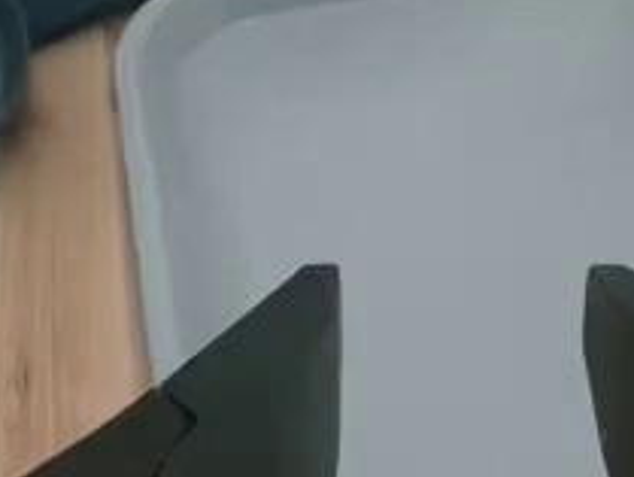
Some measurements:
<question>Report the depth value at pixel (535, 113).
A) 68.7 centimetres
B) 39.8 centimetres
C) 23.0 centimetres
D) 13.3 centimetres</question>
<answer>B</answer>
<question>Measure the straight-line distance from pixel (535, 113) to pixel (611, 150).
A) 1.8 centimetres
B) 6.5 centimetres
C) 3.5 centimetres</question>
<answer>C</answer>
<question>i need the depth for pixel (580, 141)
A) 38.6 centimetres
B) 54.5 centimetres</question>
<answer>A</answer>
